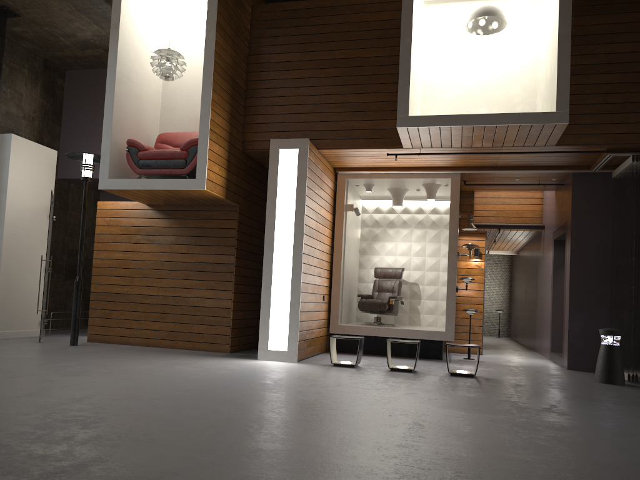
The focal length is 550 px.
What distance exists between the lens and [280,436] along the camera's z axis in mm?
3452

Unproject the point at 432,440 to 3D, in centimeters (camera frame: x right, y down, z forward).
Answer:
(72, 111, 356)

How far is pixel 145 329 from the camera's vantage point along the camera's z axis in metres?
8.60

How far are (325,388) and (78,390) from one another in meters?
2.23

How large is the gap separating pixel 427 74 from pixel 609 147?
290 centimetres

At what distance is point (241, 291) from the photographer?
28.2 feet

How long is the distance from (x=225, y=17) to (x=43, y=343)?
17.8 feet

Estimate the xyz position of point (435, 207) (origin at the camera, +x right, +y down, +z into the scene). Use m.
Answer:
(2.21, -1.15, 10.55)

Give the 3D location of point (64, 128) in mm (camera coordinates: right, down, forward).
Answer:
(-4957, -2704, 10748)

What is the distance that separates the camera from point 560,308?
9.92m

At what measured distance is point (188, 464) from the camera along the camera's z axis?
280 cm

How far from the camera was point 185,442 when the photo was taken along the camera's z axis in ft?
10.5

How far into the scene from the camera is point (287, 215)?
7657 mm

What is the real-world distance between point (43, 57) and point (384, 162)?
671 cm

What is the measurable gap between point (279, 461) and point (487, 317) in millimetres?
15837

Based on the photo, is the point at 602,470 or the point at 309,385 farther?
the point at 309,385

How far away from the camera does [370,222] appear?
1086 centimetres

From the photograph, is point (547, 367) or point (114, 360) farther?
point (547, 367)

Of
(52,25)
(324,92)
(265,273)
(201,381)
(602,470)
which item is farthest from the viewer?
(52,25)

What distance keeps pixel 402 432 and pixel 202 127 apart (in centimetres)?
511

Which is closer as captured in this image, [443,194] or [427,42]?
[427,42]

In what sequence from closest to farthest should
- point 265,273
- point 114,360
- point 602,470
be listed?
1. point 602,470
2. point 114,360
3. point 265,273

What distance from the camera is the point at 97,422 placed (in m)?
3.56
